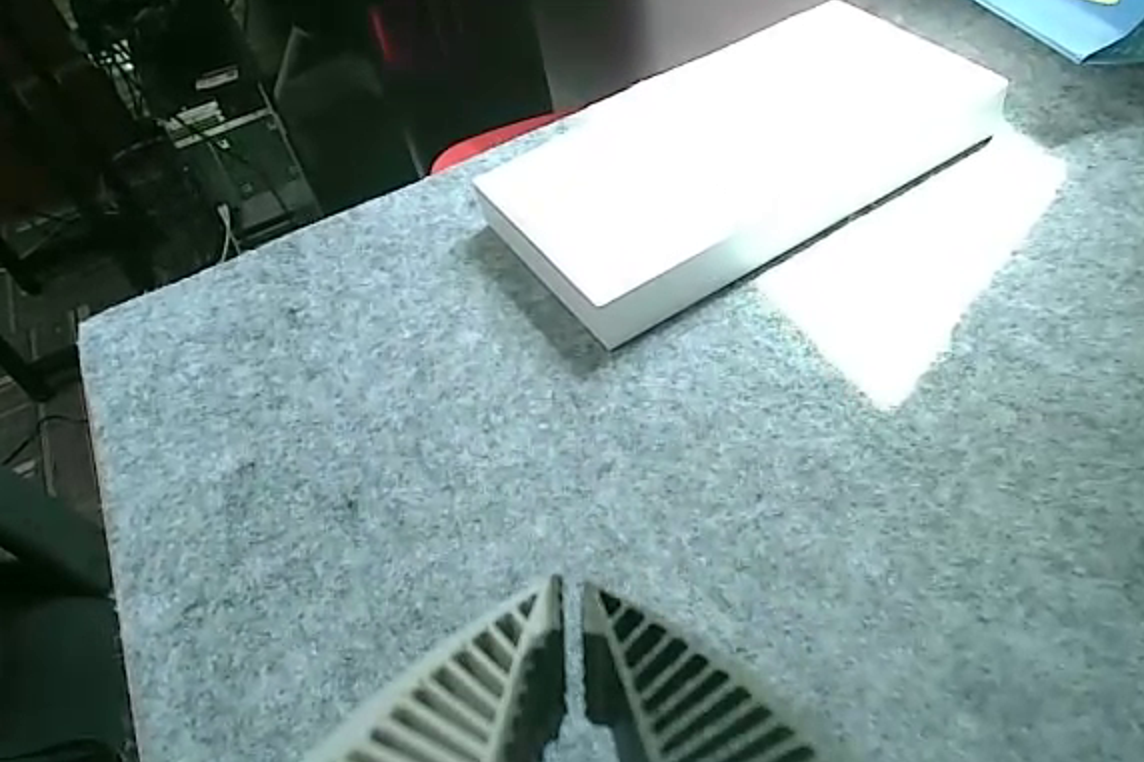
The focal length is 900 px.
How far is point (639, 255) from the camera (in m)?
0.318
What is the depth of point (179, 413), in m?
0.335
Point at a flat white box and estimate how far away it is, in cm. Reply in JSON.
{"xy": [741, 155], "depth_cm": 34.5}
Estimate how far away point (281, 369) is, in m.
0.343
